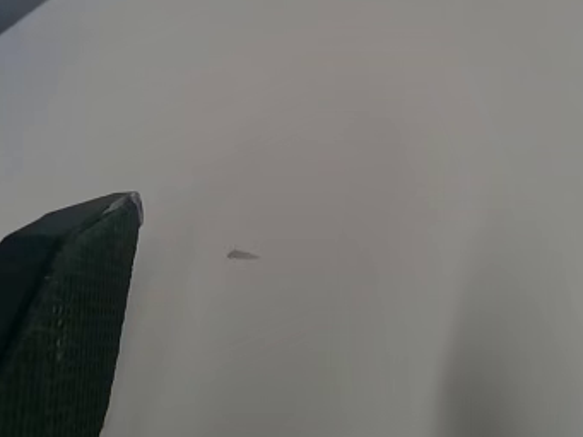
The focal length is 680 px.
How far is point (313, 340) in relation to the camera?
5.79 inches

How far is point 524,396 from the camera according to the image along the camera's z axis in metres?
0.14

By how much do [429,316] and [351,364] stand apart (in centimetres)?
2.2

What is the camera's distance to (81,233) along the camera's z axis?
3.25 inches

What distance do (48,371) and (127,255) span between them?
0.100 ft

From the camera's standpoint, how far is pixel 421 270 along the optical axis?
160 millimetres

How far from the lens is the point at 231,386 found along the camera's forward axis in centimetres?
13.6

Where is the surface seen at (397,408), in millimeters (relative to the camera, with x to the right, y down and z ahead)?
(22, 38, 140)

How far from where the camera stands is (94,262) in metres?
0.09

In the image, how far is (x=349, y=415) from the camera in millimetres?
138

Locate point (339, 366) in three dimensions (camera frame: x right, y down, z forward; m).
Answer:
(0.010, 0.031, 0.144)

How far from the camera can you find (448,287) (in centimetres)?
15.7

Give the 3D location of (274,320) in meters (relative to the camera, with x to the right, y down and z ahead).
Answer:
(-0.004, 0.022, 0.149)

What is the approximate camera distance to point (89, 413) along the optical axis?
0.08 meters
